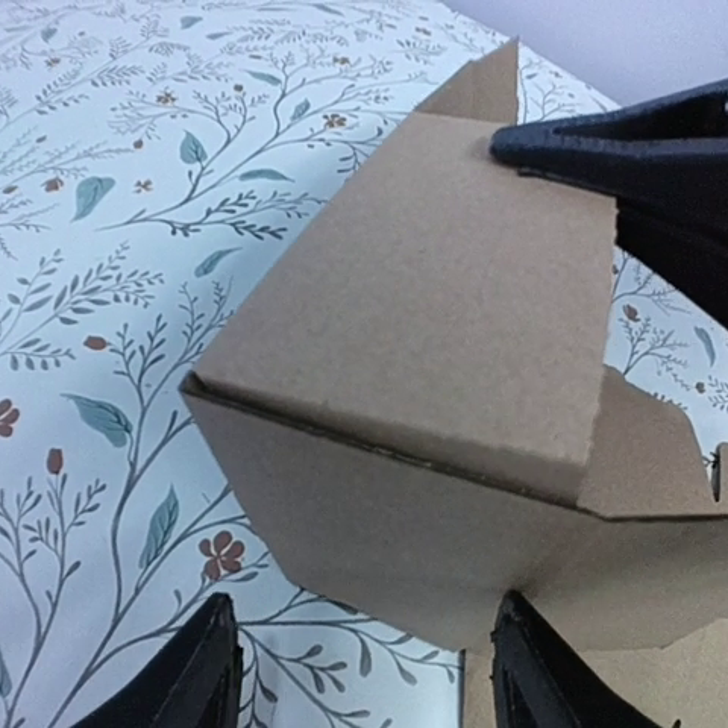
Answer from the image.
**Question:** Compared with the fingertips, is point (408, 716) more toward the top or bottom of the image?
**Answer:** Bottom.

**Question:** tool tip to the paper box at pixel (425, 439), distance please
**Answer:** Approximately 5.3 cm.

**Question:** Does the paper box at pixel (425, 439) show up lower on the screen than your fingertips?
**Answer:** No.

